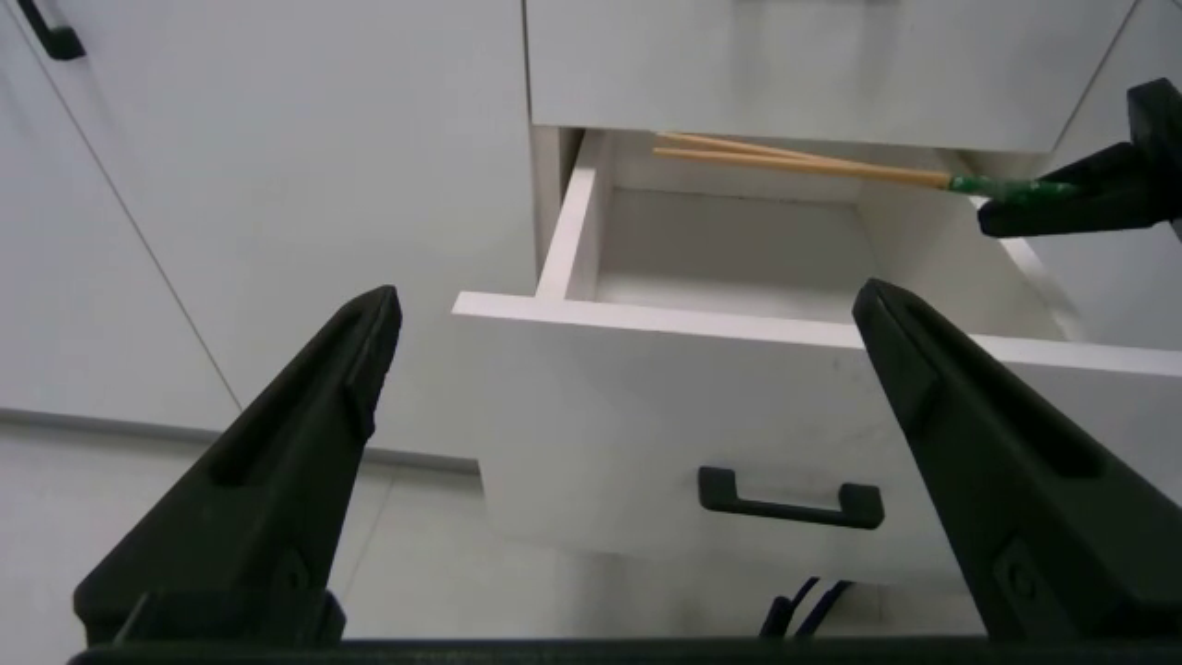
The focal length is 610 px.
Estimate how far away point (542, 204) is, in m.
0.504
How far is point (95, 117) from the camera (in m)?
0.497
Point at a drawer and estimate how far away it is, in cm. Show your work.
Position in the image: (913, 72)
Opposite edges: (530, 75), (1092, 75)
Size in the image = 1092 − 530 = 562 px
Real size ≈ 37.5 cm
Depth = focal length × real size ÷ size in the image = 610 × 37.5 ÷ 562 = 40.7 cm
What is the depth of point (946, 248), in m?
0.486
